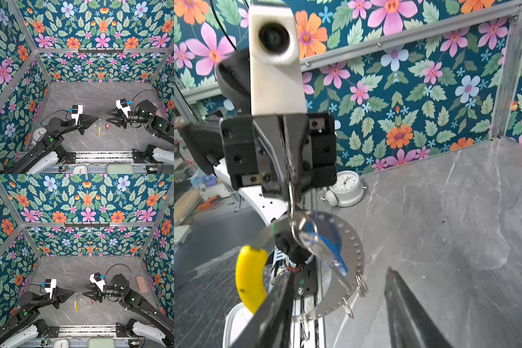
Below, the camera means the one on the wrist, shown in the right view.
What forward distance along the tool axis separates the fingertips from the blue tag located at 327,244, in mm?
20
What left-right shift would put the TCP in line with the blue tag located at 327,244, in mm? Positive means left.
+4
